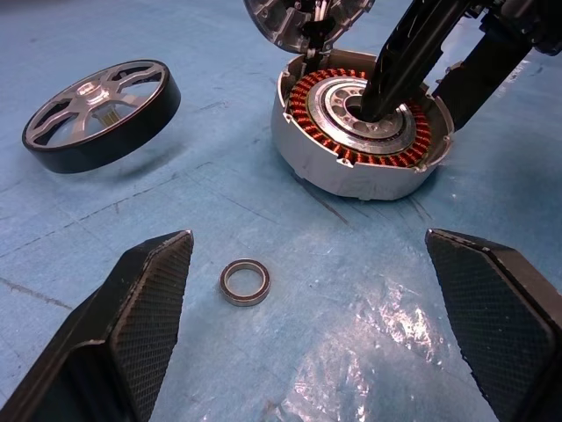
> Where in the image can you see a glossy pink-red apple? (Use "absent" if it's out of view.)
absent
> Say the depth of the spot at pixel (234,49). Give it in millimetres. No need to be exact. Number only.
316
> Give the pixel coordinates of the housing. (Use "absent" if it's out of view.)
(360,132)
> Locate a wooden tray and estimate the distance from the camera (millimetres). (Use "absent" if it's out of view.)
absent
